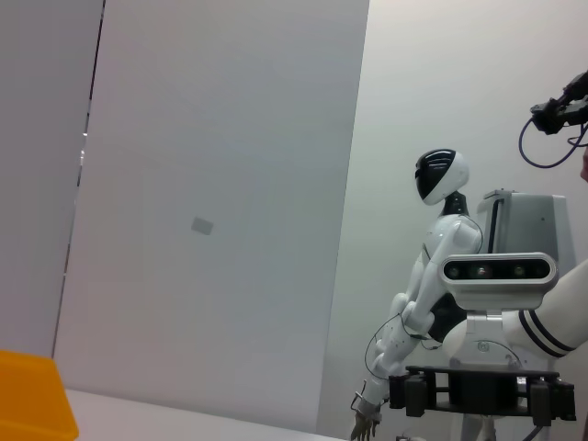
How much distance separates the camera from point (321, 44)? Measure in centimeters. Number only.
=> 80.5
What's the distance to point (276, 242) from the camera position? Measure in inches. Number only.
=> 31.7
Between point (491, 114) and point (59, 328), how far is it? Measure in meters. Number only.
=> 2.160
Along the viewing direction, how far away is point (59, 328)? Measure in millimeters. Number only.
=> 844
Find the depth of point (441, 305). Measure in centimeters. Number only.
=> 191.0
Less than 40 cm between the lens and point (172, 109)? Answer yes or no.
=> no
